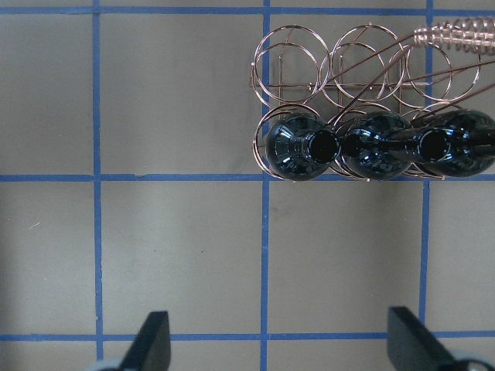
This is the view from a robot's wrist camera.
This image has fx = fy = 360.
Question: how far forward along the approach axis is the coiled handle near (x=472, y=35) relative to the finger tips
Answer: 5.2 cm

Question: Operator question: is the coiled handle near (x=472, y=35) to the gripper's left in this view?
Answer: No

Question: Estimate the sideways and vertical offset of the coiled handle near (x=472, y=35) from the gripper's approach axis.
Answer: 11.3 cm to the right and 13.9 cm up

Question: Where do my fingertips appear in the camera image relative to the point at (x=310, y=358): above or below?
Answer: Above

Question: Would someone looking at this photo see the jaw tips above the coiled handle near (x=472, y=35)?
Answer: No

